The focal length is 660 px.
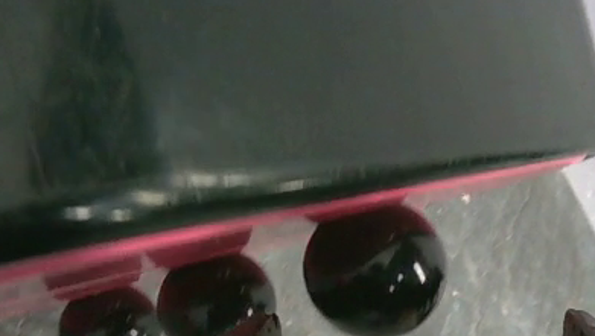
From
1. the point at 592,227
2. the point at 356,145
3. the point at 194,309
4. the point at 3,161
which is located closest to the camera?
the point at 3,161

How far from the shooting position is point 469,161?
11.8cm

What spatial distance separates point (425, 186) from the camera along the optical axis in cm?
11.5

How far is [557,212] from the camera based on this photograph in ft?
1.753

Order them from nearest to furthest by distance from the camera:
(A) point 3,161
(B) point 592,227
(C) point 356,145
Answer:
(A) point 3,161
(C) point 356,145
(B) point 592,227

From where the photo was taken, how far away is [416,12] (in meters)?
0.116

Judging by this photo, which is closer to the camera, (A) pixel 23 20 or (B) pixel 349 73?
(A) pixel 23 20

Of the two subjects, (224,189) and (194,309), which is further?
(194,309)

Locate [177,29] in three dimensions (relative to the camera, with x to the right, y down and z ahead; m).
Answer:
(-0.013, -0.016, 0.082)

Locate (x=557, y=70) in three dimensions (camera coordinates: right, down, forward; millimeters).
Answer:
(61, -23, 150)

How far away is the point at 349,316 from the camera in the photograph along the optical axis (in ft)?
0.439

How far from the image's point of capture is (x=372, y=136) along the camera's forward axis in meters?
0.101

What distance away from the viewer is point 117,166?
74mm

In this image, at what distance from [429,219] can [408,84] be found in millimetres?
309

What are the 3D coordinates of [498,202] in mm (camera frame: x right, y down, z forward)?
(147, 25, 469)

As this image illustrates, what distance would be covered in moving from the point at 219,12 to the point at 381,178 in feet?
0.111

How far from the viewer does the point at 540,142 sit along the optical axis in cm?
13.7

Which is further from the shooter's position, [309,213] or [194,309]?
[194,309]

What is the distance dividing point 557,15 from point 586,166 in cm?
47.0

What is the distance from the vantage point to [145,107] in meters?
0.077
